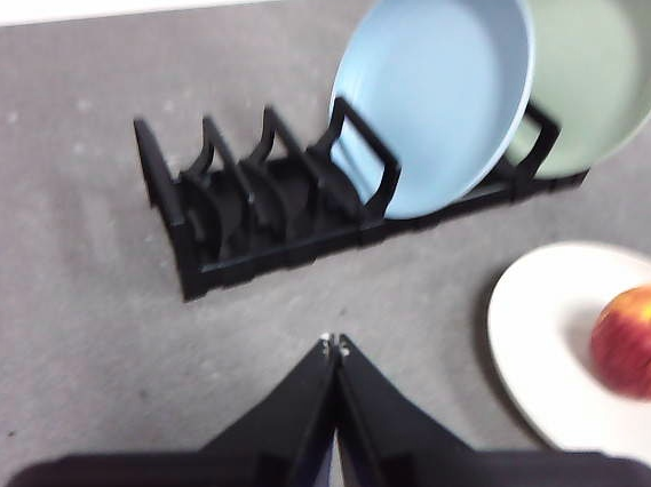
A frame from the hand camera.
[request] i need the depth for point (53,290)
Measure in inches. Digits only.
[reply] 15
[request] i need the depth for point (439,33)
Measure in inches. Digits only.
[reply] 17
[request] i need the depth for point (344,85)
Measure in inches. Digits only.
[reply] 19
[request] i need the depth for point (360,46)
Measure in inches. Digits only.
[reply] 18
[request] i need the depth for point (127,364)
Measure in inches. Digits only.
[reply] 13
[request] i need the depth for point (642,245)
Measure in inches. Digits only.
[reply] 18
